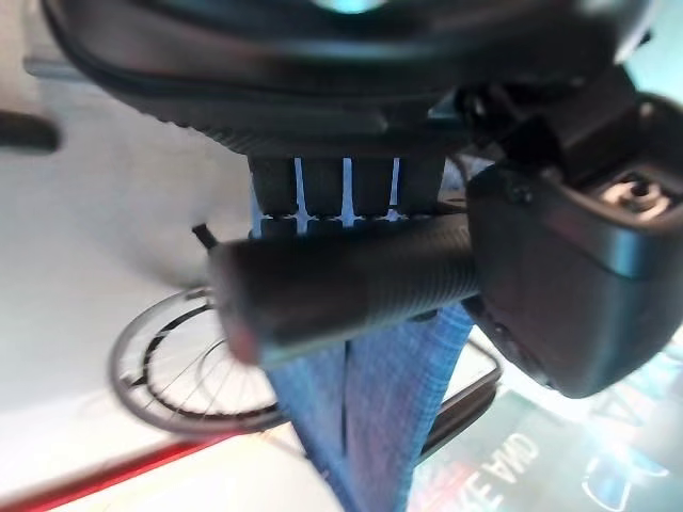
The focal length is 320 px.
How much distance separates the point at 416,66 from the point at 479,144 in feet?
0.077

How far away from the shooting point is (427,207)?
0.096 metres

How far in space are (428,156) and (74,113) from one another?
0.676 metres

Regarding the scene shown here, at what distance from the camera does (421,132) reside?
0.198ft

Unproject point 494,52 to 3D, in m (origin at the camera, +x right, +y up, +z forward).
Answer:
(0.018, 0.029, 0.043)

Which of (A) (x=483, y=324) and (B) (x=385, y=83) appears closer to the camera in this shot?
(B) (x=385, y=83)

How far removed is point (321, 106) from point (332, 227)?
5.0 centimetres

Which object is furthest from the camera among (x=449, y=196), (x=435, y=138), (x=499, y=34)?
(x=449, y=196)

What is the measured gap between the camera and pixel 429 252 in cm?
7.3

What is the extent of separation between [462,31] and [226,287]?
7.6cm

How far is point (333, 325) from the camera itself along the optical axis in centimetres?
9.2

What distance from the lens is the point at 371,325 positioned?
7.4 centimetres

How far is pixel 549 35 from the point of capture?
0.042 meters

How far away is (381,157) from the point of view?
0.228 feet

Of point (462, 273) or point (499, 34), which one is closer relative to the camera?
point (499, 34)

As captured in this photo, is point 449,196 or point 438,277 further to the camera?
point 449,196

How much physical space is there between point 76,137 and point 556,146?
703 millimetres

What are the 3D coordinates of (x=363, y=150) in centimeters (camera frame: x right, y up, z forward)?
(0.1, 2.4, 6.5)

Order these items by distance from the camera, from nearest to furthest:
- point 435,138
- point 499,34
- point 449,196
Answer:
1. point 499,34
2. point 435,138
3. point 449,196

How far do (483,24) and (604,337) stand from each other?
0.048 m

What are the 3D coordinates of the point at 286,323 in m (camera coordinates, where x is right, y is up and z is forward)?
(-0.019, -0.015, 0.086)

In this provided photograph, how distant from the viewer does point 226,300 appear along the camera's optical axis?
0.088 metres

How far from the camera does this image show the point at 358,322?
7.6 cm
